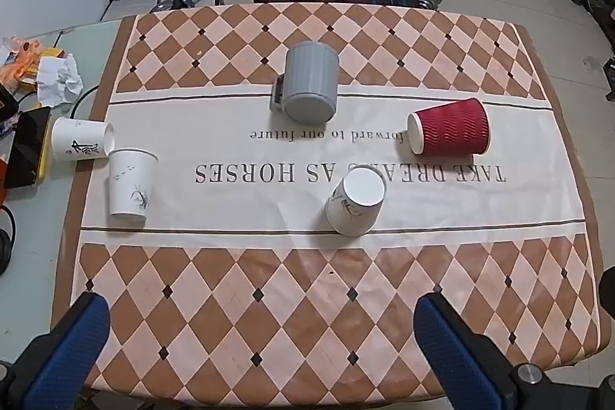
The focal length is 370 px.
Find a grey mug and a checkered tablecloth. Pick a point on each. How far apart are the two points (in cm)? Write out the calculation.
Grey mug: at (306, 82), depth ≈ 48.9 cm
Checkered tablecloth: at (317, 319), depth ≈ 43.9 cm
Gap in the image plane ≈ 30.8 cm
Depth gap = 48.9 - 43.9 = 5.0 cm
Distance = √(gap in the image plane² + depth gap²) = √(30.8² + 5.0²) = 31.2 cm
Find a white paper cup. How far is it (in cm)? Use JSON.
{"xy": [353, 200], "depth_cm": 40.8}
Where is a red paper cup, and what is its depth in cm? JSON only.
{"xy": [450, 136], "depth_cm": 46.3}
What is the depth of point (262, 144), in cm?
54.4
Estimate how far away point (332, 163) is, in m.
0.525
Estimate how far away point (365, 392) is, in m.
0.395
